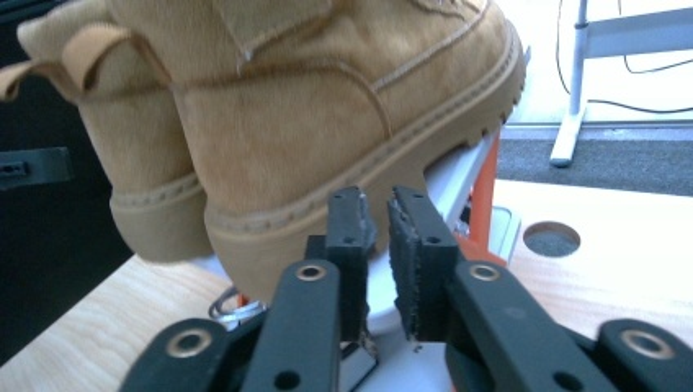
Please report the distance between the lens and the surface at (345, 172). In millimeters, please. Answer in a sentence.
Relative to the camera, the surface at (345, 172) sits at a depth of 166 millimeters.
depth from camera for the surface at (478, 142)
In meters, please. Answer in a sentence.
The range from the camera to the surface at (478, 142) is 0.217 meters.
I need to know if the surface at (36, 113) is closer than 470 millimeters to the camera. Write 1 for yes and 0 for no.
0
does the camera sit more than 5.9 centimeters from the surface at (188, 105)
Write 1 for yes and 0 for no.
1
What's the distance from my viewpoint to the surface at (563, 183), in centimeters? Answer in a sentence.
The depth of the surface at (563, 183) is 125.4 centimeters.
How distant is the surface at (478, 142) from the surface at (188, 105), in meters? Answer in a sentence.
The Euclidean distance from the surface at (188, 105) to the surface at (478, 142) measures 0.162 meters.
